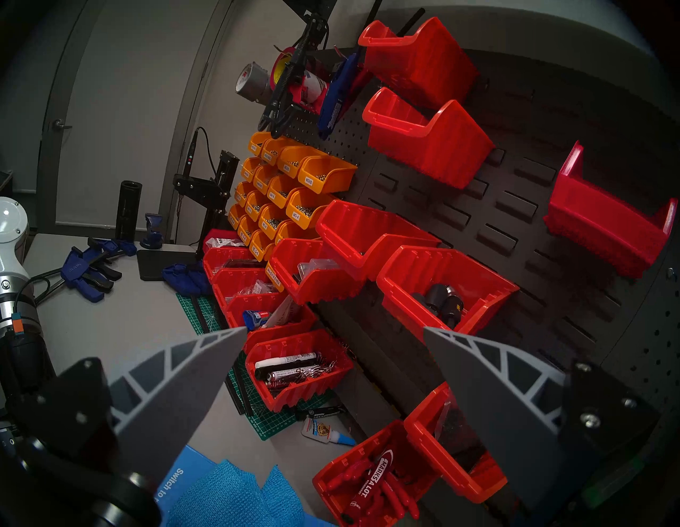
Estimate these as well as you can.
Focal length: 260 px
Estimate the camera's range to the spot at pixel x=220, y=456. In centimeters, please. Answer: 37.0 cm
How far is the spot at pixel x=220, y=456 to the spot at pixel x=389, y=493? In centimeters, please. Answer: 27.1 cm
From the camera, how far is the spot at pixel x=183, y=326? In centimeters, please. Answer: 57.8 cm
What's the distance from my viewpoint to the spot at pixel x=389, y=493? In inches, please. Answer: 11.2 in
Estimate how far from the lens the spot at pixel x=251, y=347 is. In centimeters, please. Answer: 46.3 cm
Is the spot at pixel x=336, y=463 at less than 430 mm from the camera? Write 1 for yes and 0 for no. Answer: 1
